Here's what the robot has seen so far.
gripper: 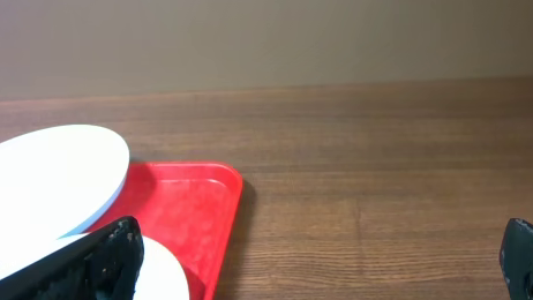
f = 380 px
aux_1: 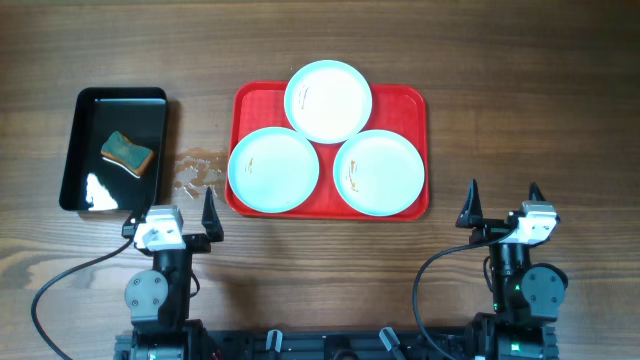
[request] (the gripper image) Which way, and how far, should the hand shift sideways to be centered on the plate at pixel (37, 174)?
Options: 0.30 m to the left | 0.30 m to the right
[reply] 0.30 m to the left
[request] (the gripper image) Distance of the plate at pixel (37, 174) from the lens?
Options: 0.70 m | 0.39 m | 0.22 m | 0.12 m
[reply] 0.39 m
